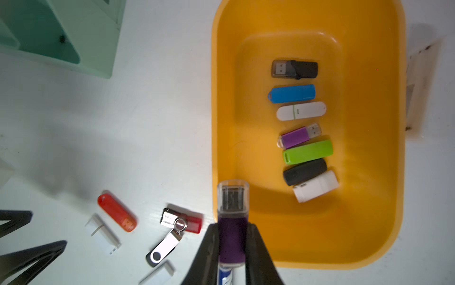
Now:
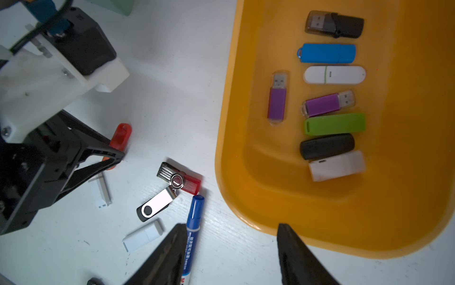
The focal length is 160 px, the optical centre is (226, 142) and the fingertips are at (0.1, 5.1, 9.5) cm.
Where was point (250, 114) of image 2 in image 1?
[236, 153]
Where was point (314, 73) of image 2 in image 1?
[284, 112]
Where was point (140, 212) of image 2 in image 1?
[150, 258]
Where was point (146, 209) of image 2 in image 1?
[155, 255]
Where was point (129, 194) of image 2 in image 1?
[135, 243]
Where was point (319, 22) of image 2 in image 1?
[282, 69]
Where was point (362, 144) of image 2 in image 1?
[333, 165]
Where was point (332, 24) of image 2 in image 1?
[292, 70]
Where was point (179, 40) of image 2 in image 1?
[161, 95]
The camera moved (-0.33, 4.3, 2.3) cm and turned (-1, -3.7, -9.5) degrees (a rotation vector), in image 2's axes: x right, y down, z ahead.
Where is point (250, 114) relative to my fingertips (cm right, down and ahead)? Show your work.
Same point in image 1: (236, 153)
Lens distortion: small, but non-square pixels can throw off triangulation
Depth ≈ 18.2 cm
Right of the camera ≈ 2.7 cm
Down from the camera ≈ -2.9 cm
From the fingertips = (right, down, depth) − fingertips = (2.7, -2.9, 18.2) − (0.1, 5.1, 9.5) = (2.6, -8.0, 8.7) cm
Between the fingers? no
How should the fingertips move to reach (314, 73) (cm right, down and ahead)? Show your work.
Same point in image 1: (284, 112)
Lens distortion: small
Corrected for the turn = (284, 112) rotated by (1, 3.7, 9.5) degrees = (301, 119)
Shift in y = 119 − 73 = 46 px
Pixels from centre = 119 − 142 = -23 px
Depth = (focal length × move down − pixels from centre × move ahead) ÷ shift = (160 × 4.3 − (-23) × 2.3) ÷ 46 = (688 − (-52.9)) ÷ 46 = 740.9 ÷ 46 = 16.1 cm
Right of the camera ≈ 8.8 cm
Down from the camera ≈ -6.4 cm
From the fingertips = (right, down, depth) − fingertips = (8.8, -6.4, 16.1) − (0.1, 5.1, 9.5) = (8.7, -11.5, 6.6) cm
Between the fingers? no
